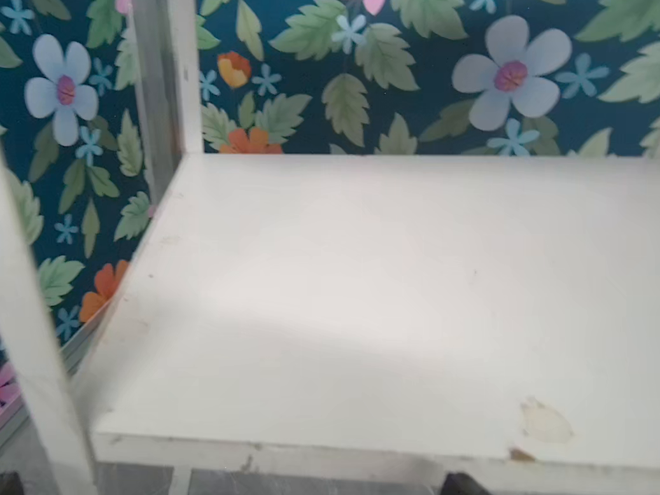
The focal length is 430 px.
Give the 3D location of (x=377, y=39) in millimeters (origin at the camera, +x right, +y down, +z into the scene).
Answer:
(40, -186, 432)

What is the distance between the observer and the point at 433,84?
44.4cm

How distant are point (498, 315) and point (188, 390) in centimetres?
10.6

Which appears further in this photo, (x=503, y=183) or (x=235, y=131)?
(x=235, y=131)

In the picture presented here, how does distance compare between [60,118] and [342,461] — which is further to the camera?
[60,118]

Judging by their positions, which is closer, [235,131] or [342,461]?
[342,461]

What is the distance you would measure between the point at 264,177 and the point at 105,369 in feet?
0.482

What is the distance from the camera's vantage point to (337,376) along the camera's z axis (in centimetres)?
12.8

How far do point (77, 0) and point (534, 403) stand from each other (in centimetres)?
44.6

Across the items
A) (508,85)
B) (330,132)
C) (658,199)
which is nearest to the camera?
(658,199)

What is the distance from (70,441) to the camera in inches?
3.77

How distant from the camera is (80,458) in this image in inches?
3.92

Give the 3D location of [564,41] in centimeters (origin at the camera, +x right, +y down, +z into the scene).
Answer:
(18.9, -16.1, 41.4)

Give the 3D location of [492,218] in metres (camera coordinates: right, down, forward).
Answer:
(0.072, -0.012, 0.221)

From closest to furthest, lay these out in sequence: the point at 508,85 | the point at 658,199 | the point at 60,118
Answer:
the point at 658,199, the point at 60,118, the point at 508,85

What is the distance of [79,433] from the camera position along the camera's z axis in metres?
0.096

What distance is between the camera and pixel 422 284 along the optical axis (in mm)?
171

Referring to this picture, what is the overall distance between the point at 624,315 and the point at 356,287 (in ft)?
0.286

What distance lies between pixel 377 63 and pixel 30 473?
0.435m

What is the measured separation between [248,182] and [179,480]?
0.591ft

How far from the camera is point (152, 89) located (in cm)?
46.7

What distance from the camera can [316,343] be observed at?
0.138m

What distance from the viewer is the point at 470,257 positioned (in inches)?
7.48
